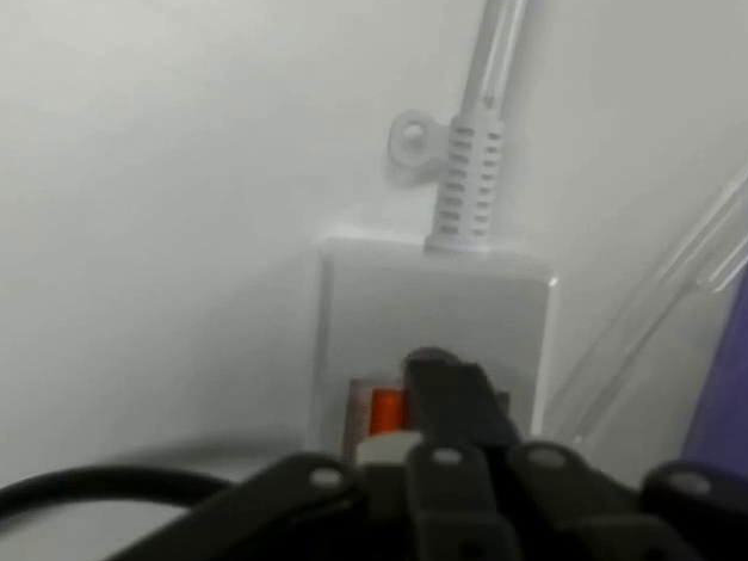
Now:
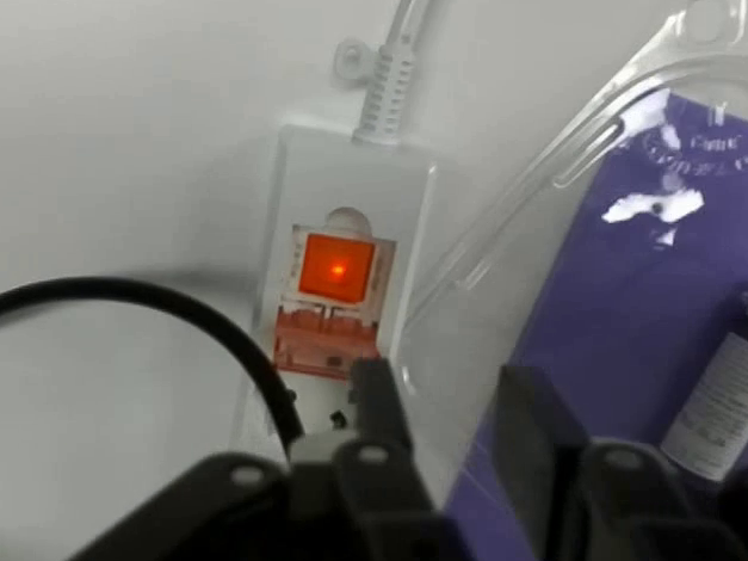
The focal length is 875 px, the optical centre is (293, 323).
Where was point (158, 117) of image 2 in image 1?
[153, 248]
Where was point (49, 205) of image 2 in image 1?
[18, 378]
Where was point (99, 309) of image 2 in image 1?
[94, 512]
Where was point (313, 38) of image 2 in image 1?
[351, 124]
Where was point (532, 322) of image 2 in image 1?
hidden
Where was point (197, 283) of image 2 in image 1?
[217, 459]
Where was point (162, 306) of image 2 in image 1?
[170, 497]
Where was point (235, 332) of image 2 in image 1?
hidden
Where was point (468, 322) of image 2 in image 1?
hidden
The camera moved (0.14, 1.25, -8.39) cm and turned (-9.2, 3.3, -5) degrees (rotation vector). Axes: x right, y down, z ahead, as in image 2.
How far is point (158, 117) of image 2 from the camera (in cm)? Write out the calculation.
Same point in image 1: (153, 248)
Lens distortion: small
Without the rotation = (153, 248) rotated by (9.2, -3.3, 5) degrees = (110, 87)
Shift in x = 110 - 158 = -48 px
Pixels from centre = 110 - 293 = -183 px
Depth = (focal length * move right - pixels from centre * move ahead) / shift = (875 * 0.14 - (-183) * (-8.39)) / (-48) = (122.5 - 1535.37) / (-48) = -1412.87 / (-48) = 29.4 cm
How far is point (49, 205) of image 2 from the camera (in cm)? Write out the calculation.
Same point in image 1: (18, 378)
Lens distortion: small
Without the rotation = (18, 378) rotated by (9.2, -3.3, 5) degrees = (-38, 210)
Shift in x = -38 - 49 = -87 px
Pixels from centre = -38 - 293 = -331 px
Depth = (focal length * move right - pixels from centre * move ahead) / shift = (875 * 0.14 - (-331) * (-8.39)) / (-87) = (122.5 - 2777.09) / (-87) = -2654.59 / (-87) = 30.5 cm
